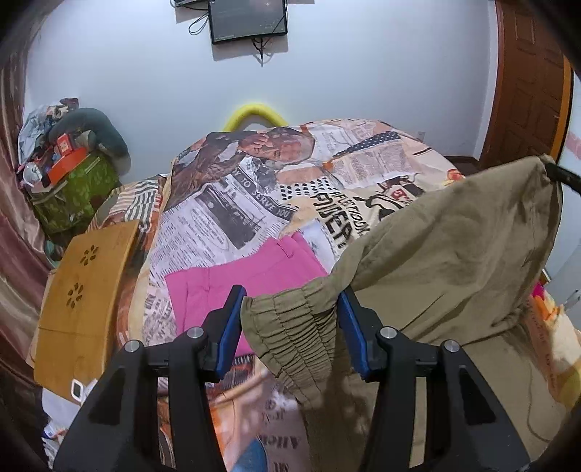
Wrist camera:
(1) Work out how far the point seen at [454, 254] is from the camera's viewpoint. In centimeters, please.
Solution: 11.2 cm.
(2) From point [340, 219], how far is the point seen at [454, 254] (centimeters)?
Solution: 26.3 cm.
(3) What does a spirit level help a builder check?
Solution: It helps check whether a surface is perfectly horizontal or vertical.
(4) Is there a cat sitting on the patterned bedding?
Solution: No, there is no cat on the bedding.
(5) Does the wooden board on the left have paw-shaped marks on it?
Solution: Yes, paw-shaped marks.
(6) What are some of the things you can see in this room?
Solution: Olive garment, pink cloth, patterned bedding, wooden board, brown door
